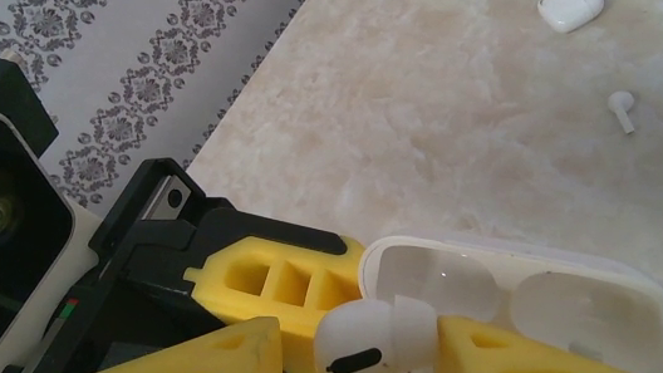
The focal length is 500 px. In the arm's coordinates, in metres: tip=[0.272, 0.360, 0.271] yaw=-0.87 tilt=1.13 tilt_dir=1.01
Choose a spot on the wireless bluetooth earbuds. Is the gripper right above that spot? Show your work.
Wireless bluetooth earbuds: at (374, 344)
Where the gripper would land: (358, 341)
Offset right in the image ≈ 0.009 m
Offset up in the image ≈ -0.004 m
Image right, in the arm's axes = (cos(yaw), sin(yaw)) = (cos(-0.87), sin(-0.87)) = (0.645, -0.764)
Image up, in the arm's axes = (-sin(yaw), cos(yaw)) = (0.764, 0.645)
Move = offset right × image right + offset up × image up = 0.009 × (0.645, -0.764) + (-0.004) × (0.764, 0.645) = (0.003, -0.009) m
Target = tip + move = (0.272, 0.360) + (0.003, -0.009) = (0.275, 0.351) m
Distance to move = √(0.003² + (-0.009)²) = 0.009 m
Lined up (within 0.02 m)? 0.009 < 0.02, so yes
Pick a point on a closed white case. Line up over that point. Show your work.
Closed white case: at (570, 3)
Where the gripper would land: (358, 341)
Offset right in the image ≈ 0.059 m
Offset up in the image ≈ 0.303 m
Image right, in the arm's axes = (cos(yaw), sin(yaw)) = (cos(-0.87), sin(-0.87)) = (0.645, -0.764)
Image up, in the arm's axes = (-sin(yaw), cos(yaw)) = (0.764, 0.645)
Move = offset right × image right + offset up × image up = 0.059 × (0.645, -0.764) + 0.303 × (0.764, 0.645) = (0.270, 0.150) m
Target = tip + move = (0.272, 0.360) + (0.270, 0.150) = (0.542, 0.510) m
Distance to move = √(0.270² + 0.150²) = 0.309 m
Lined up already (within 0.02 m)? 0.309 ≥ 0.02, so no
